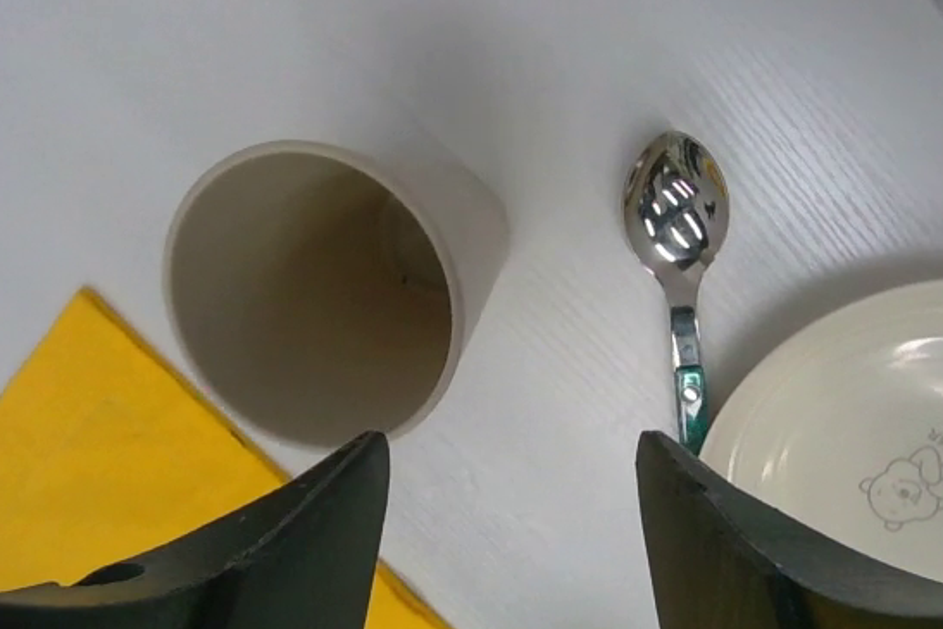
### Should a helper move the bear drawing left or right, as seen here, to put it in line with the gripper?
left

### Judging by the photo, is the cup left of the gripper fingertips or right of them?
left

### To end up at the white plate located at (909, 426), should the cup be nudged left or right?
right

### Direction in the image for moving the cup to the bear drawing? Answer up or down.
down

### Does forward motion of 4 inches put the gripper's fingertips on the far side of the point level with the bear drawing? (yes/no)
yes

